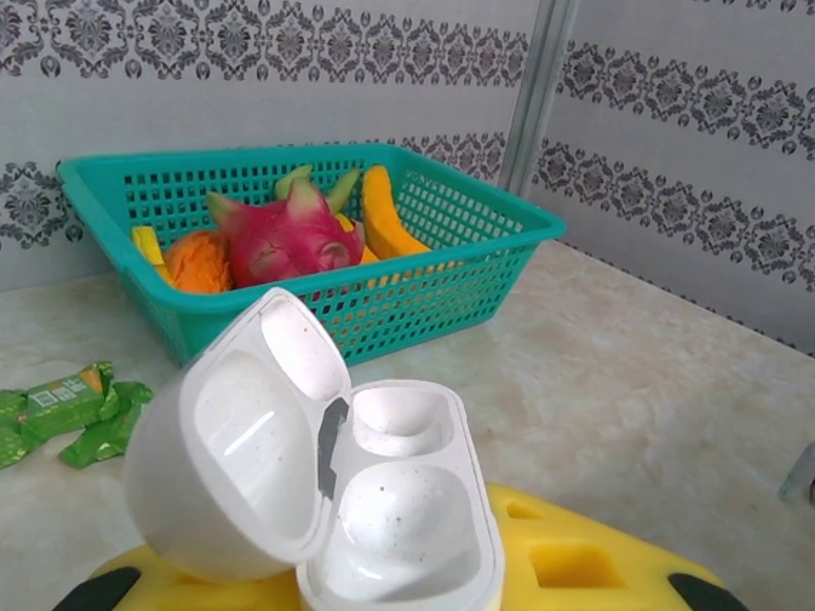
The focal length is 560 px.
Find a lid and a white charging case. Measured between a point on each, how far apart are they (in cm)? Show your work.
Lid: at (239, 434), depth: about 6.0 cm
White charging case: at (267, 467), depth: about 6.1 cm
Offset across the image: about 0.5 cm
Depth offset = 6.1 - 6.0 = 0.1 cm
Distance = sqrt(offset across the image^2 + depth offset^2) = sqrt(0.5^2 + 0.1^2) = 0.5 cm
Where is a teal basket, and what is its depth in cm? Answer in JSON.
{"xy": [387, 306], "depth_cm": 40.6}
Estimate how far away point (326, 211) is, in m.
0.43
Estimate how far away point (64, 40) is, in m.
0.41
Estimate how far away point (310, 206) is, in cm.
42.3
